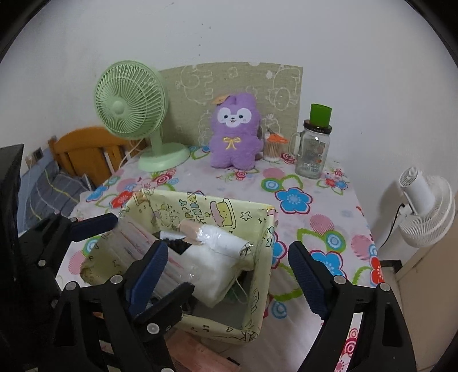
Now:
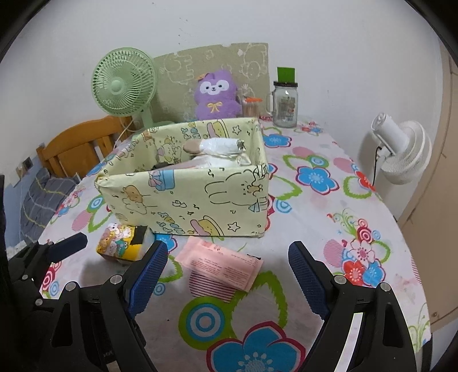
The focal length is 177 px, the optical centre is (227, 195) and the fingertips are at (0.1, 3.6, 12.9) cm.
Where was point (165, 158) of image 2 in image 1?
[163, 222]
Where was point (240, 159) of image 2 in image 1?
[239, 263]
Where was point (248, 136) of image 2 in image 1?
[259, 224]
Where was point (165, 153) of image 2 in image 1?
[162, 218]
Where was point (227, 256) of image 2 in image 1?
[209, 359]
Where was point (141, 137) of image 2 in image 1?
[133, 202]
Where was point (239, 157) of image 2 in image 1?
[239, 262]
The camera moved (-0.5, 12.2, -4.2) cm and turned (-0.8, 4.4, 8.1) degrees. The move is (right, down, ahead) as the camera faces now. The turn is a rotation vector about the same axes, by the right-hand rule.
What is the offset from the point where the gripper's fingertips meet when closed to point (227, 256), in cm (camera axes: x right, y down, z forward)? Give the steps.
Same point in image 1: (209, 359)
Lens distortion: too large to triangulate
Depth ≈ 18.0 cm
Right of the camera ≈ 0.0 cm
Down from the camera ≈ 6.4 cm
Offset = (right, down, depth) − fingertips = (0.0, 6.4, 18.0) − (0.1, 3.6, 12.9) = (-0.1, 2.8, 5.1) cm
Between the fingers? no
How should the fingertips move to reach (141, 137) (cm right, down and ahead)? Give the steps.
Same point in image 1: (133, 202)
Lens distortion: too large to triangulate
Depth ≈ 25.4 cm
Right of the camera ≈ -14.2 cm
Down from the camera ≈ -9.6 cm
Offset = (right, down, depth) − fingertips = (-14.2, -9.6, 25.4) − (0.1, 3.6, 12.9) = (-14.3, -13.2, 12.5) cm
Between the fingers? no
